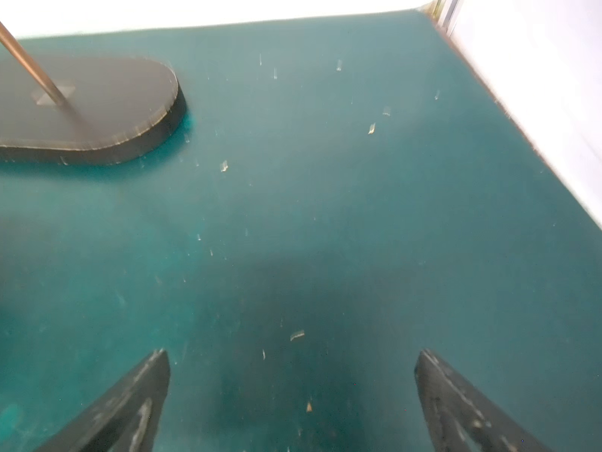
Question: depth from camera for the curly metal stand @ (55, 106)
Give it in inches. Round it. Number only.
Answer: 9

Question: Is the gap between the camera and pixel (242, 329) smaller than 5 inches?
Answer: no

Question: What distance separates pixel (567, 129) from the curly metal stand @ (55, 106) (inches)? Round it. Number only.
Answer: 19

Question: how far away is pixel (567, 129) from the camera in this shot
Give it in inches. Round it. Number only.
Answer: 10

Question: Less than 8 inches between the lens and pixel (516, 58)?
Answer: no

Question: For this image, determine the depth of pixel (472, 274). Give it in inches. Round it. Number only.
Answer: 7

